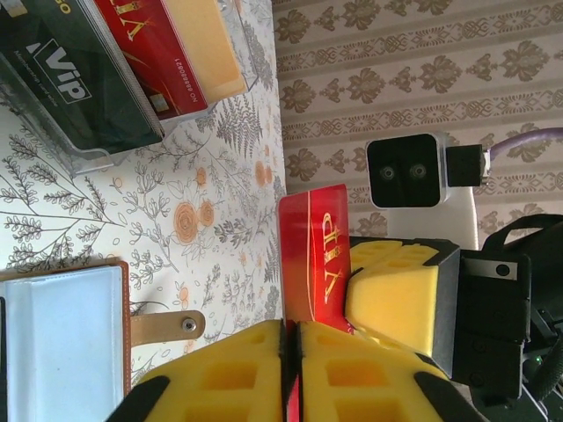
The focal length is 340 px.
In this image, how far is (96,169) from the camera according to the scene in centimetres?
22.2

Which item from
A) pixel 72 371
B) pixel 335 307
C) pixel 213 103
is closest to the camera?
pixel 335 307

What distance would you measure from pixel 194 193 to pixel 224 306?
135 millimetres

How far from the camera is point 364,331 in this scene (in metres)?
0.126

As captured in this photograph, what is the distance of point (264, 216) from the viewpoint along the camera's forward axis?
53.0cm

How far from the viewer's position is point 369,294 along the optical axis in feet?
0.413

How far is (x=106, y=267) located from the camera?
0.706 ft

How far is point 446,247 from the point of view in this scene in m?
0.158

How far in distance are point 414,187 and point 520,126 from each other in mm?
542

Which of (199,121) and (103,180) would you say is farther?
(199,121)

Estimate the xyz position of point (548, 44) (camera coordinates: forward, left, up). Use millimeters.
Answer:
(575, -447, 283)

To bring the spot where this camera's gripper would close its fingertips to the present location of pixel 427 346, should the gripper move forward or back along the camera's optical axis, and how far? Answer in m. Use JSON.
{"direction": "forward", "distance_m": 0.032}

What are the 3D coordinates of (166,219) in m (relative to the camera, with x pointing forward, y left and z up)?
(0.294, 0.101, -0.007)

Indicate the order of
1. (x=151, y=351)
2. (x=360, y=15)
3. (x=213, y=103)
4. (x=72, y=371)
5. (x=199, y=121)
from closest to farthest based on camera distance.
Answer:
(x=72, y=371) → (x=213, y=103) → (x=151, y=351) → (x=199, y=121) → (x=360, y=15)

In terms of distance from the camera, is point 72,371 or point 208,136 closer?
point 72,371

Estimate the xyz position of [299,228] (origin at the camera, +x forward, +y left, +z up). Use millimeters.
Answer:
(97, -4, -5)

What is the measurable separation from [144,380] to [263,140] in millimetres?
504

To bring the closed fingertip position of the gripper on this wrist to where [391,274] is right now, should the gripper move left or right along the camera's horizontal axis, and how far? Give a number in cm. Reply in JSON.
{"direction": "right", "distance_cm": 3.8}

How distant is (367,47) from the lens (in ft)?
2.163

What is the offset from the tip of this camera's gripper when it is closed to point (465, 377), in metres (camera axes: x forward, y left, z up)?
(0.068, -0.085, -0.045)

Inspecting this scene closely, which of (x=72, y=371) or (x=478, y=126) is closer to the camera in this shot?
(x=72, y=371)

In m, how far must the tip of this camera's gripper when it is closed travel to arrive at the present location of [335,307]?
0.029

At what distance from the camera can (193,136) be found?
34.3 cm

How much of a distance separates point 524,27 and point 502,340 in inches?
25.47

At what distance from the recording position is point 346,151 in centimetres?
68.4

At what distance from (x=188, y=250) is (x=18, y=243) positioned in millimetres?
158
